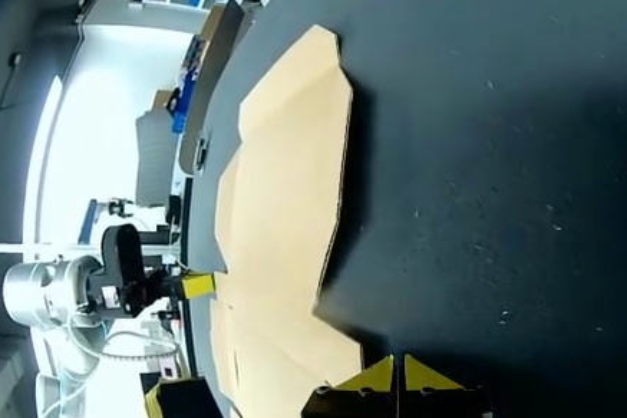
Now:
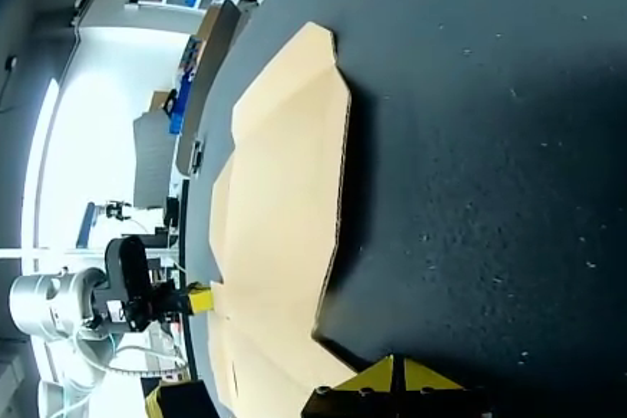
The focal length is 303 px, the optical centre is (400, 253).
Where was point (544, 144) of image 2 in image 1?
[537, 140]
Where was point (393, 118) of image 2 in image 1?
[394, 116]
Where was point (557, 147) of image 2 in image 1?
[550, 142]
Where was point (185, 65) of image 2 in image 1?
[189, 64]
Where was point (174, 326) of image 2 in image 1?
[175, 323]
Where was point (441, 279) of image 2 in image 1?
[438, 271]
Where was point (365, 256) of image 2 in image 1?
[365, 250]
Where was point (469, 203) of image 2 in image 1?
[466, 197]
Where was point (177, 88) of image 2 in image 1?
[180, 87]
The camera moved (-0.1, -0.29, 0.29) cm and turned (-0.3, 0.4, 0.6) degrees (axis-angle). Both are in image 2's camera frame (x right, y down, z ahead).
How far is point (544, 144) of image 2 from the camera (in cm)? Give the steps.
Same point in image 1: (537, 140)
Lens distortion: too large to triangulate
Depth by eye ≈ 6.5 cm
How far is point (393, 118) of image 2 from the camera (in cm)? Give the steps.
Same point in image 1: (394, 116)
Lens distortion: too large to triangulate
Depth by eye ≈ 10.1 cm
